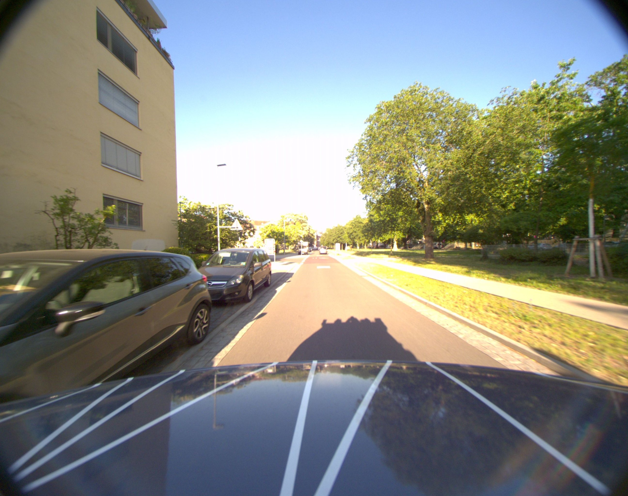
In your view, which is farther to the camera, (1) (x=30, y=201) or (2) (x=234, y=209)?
(2) (x=234, y=209)

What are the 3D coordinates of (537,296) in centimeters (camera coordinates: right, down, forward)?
(639, 133, 635)

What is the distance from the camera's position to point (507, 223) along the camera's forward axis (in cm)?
2421

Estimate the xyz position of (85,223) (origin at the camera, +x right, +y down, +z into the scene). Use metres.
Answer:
(-7.79, -0.93, 7.47)

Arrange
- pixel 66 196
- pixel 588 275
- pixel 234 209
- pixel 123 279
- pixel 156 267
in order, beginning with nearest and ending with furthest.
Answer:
pixel 123 279, pixel 156 267, pixel 588 275, pixel 66 196, pixel 234 209

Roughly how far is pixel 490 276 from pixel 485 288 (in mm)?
2336

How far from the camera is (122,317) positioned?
2280mm

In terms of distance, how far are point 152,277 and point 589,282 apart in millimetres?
12040

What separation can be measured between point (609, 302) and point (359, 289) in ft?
21.2

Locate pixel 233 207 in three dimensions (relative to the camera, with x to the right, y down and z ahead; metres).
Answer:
(-14.72, -7.67, 39.84)

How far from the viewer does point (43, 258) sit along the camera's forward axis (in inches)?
306

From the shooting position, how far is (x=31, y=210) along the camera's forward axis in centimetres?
744

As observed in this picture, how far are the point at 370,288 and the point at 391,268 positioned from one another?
670 centimetres

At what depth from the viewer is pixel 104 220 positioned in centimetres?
806

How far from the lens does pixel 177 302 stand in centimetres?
316

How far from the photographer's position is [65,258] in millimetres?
8388

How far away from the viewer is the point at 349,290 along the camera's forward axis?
29.0ft

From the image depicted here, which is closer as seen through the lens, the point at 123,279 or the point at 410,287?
the point at 123,279

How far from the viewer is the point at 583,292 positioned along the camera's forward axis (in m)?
6.15

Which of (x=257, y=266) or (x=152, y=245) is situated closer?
(x=257, y=266)

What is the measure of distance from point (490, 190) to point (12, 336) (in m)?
18.1

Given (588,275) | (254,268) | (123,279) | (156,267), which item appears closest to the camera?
(123,279)

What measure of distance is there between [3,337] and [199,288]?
2.32 metres
